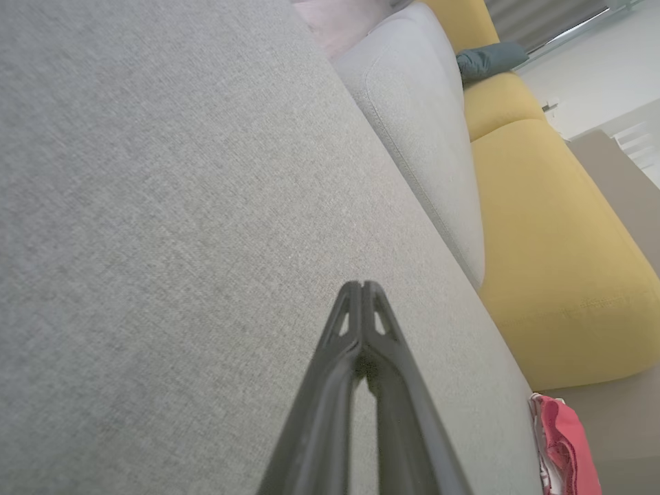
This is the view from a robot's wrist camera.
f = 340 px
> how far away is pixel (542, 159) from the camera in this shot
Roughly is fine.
~1.12 m.
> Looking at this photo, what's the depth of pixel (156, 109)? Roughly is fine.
~0.17 m.
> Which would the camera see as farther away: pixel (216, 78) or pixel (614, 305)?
Pixel (614, 305).
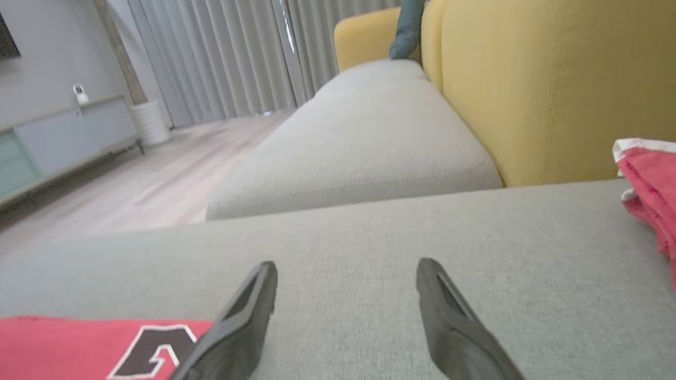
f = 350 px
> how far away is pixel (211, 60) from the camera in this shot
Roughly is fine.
~3.86 m.
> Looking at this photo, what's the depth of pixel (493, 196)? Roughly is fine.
~0.38 m.
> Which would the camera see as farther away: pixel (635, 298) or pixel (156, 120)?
Pixel (156, 120).
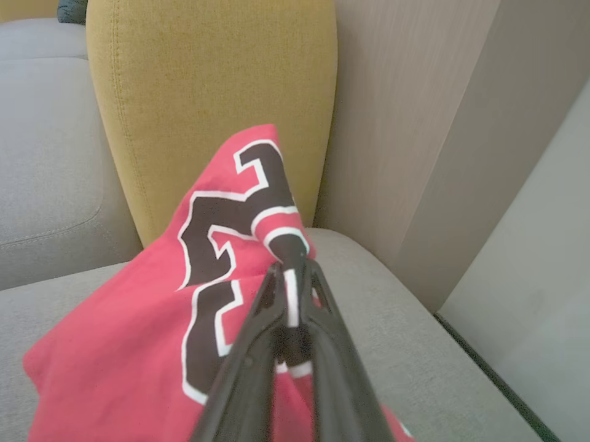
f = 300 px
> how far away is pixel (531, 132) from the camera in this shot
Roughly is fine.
~0.38 m.
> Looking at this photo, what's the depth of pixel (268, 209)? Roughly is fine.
~0.11 m.
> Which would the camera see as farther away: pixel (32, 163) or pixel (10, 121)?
Pixel (10, 121).
